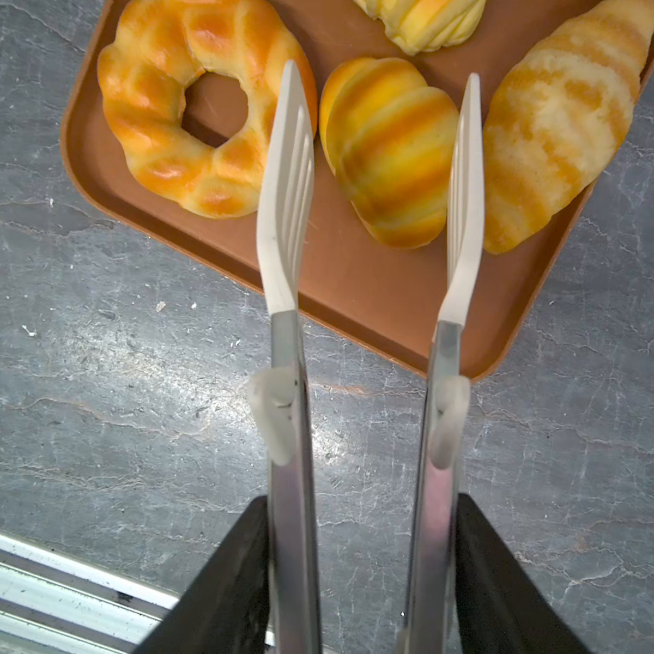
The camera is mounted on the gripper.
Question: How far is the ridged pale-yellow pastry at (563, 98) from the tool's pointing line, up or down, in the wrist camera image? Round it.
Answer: Up 0.09 meters.

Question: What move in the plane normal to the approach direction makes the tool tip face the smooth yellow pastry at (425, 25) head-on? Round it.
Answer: Right 0.03 meters; up 0.12 meters.

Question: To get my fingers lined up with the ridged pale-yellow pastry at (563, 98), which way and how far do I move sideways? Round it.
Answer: Right 0.10 meters.

